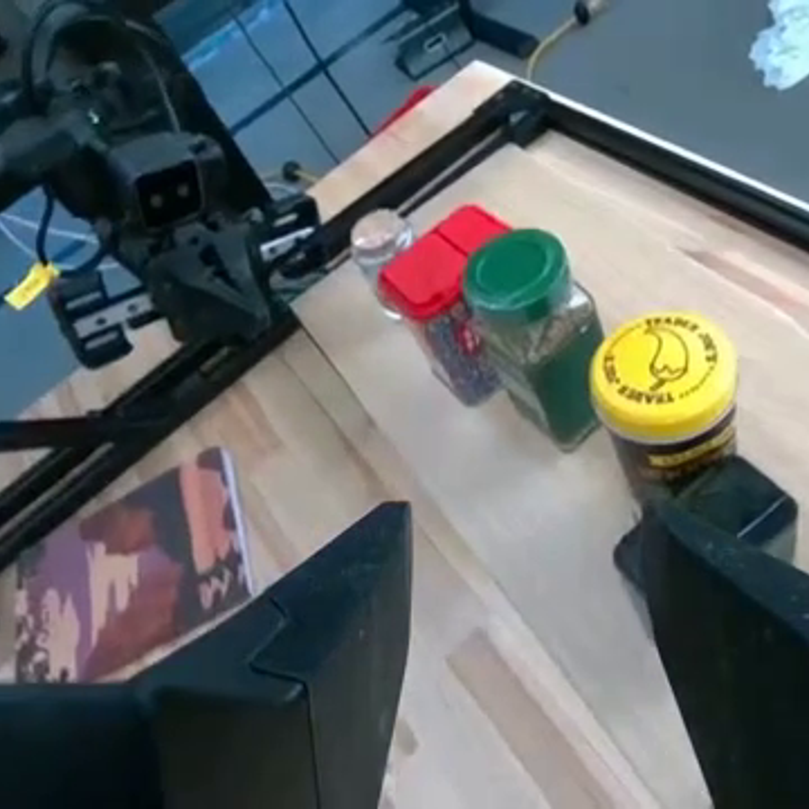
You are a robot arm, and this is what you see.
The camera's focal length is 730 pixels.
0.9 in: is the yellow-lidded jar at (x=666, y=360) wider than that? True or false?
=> True.
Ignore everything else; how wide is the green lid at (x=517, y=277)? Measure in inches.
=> 1.7 in.
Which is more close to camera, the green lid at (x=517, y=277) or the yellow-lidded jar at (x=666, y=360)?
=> The yellow-lidded jar.
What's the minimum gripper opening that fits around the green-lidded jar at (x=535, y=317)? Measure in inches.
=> 2.0 in.
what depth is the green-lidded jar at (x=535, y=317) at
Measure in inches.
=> 11.8 in.
